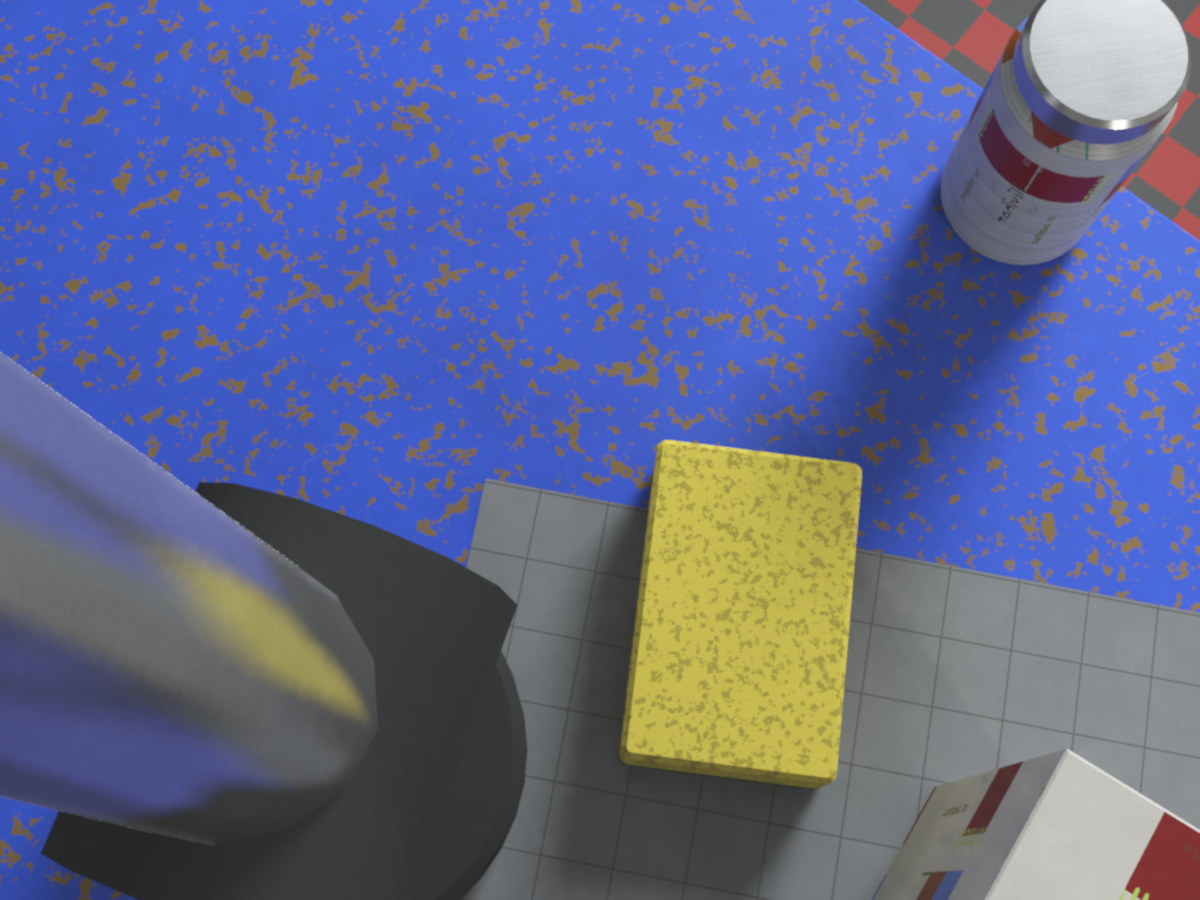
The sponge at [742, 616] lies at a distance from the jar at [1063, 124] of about 20 centimeters.
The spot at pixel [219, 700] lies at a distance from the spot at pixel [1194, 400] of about 42 centimeters.
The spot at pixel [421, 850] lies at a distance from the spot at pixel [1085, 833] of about 18 centimeters.
